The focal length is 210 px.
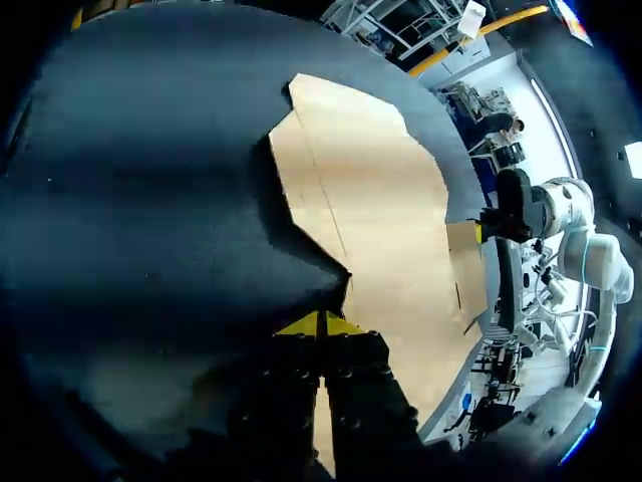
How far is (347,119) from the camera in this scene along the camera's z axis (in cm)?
17.9

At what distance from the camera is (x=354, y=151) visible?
0.17 m

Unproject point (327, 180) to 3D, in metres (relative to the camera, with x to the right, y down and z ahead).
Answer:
(0.003, -0.039, 0.146)

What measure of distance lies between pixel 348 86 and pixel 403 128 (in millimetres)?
96

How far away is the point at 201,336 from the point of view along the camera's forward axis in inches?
3.26

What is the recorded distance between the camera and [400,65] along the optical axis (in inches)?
98.60

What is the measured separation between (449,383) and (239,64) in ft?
1.42

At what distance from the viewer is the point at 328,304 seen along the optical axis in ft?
0.42

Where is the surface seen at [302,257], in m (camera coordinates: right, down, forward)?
(-0.012, 0.013, 0.126)

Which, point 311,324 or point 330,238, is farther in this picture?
point 330,238

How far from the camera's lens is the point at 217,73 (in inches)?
4.48

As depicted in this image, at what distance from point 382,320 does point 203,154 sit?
6.62 inches

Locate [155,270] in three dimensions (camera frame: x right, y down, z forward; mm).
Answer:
(-80, 17, 77)

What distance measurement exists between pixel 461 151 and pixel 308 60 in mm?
527

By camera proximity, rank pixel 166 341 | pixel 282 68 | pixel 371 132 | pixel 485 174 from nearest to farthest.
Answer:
pixel 166 341 → pixel 282 68 → pixel 371 132 → pixel 485 174

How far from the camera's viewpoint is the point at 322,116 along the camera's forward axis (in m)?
0.16

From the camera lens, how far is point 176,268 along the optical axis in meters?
0.08

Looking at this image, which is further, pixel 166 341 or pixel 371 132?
pixel 371 132

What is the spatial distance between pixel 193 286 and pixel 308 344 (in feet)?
0.20

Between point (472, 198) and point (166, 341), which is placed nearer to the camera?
point (166, 341)

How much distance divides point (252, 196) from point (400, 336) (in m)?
0.16

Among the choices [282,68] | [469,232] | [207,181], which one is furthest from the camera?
[469,232]

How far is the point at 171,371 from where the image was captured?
0.07 metres
